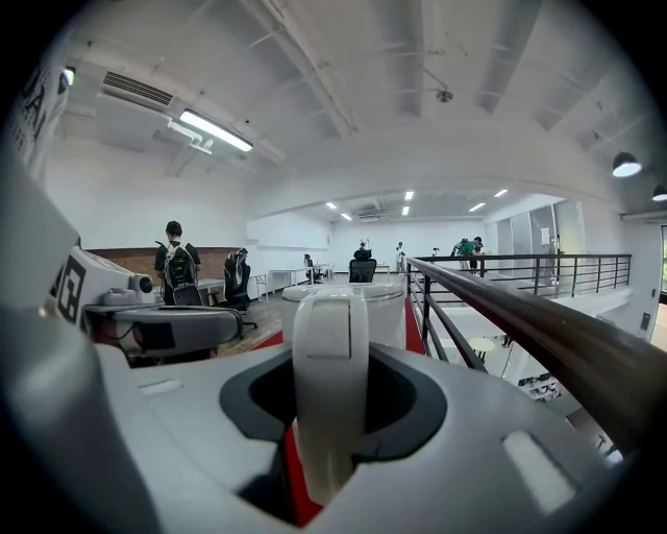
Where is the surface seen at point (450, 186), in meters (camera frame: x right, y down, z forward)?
(1.762, -1.216, 1.937)

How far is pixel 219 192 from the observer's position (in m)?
2.698

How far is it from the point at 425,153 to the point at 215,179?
4.004 meters

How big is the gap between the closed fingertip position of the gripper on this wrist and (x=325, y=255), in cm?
597.0

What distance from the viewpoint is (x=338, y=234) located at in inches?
239.80

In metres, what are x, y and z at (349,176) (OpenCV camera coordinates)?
(0.231, -1.502, 2.442)

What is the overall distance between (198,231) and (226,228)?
0.628m

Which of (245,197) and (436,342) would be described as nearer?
(436,342)

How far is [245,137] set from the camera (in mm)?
1941

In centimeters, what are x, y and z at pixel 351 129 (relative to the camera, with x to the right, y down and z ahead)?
(27.1, -234.0, 219.9)

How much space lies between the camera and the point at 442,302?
231.4 centimetres

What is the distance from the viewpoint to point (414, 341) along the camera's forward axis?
0.514 metres

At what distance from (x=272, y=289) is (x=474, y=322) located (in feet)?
15.088

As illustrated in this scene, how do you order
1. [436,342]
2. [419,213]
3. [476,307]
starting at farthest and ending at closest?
[419,213], [436,342], [476,307]

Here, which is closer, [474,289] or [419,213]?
[474,289]

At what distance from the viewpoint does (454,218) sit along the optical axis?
4578 millimetres

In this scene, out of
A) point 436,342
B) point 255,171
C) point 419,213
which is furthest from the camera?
point 419,213

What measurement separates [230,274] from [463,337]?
2653 mm

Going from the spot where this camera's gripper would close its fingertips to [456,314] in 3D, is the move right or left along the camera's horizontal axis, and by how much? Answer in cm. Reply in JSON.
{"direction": "right", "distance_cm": 189.1}

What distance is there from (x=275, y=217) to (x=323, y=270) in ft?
8.543

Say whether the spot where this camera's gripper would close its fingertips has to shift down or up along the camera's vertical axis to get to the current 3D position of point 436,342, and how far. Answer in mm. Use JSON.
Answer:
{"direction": "down", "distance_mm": 350}

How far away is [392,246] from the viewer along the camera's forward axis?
5.470 meters

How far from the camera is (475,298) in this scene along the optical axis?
297 millimetres

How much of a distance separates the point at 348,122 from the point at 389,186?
1266mm

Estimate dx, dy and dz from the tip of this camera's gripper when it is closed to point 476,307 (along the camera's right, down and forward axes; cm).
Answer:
(34.8, 4.8, 19.0)

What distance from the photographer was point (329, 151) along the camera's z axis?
2.498 metres

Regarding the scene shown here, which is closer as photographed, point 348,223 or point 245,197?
point 245,197
